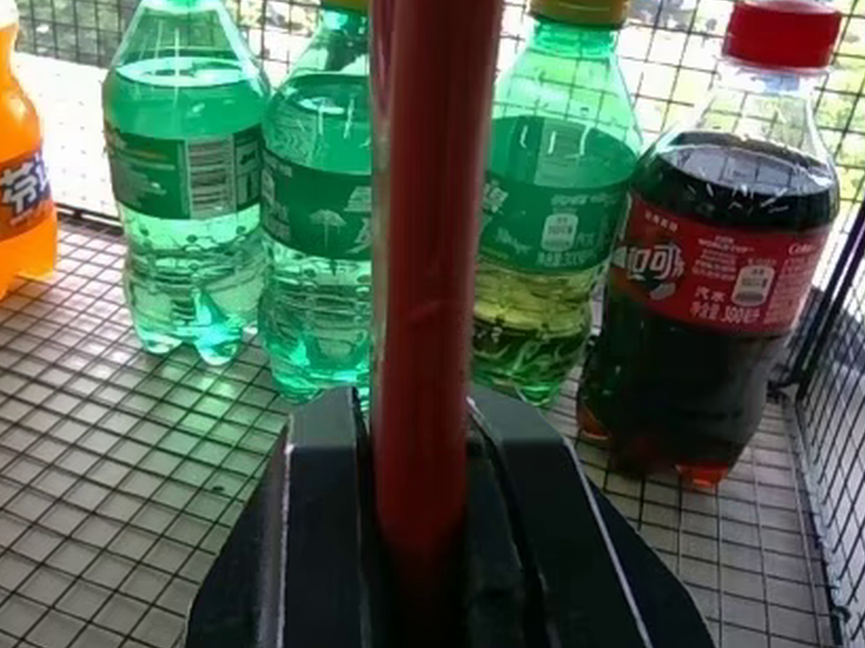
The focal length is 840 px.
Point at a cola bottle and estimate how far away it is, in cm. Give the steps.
Position in the image: (733, 199)
Opposite edges: (630, 206), (814, 267)
Size in pixels = sqrt((814 - 630)**2 + (267 - 206)**2) = 194 px
True size ~ 5.7 cm
Distance from the camera = focal length * true size / size in pixels = 840 * 5.7 / 194 = 24.7 cm
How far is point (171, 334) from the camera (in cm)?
33.5
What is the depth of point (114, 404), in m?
0.316
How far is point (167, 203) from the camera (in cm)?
29.8
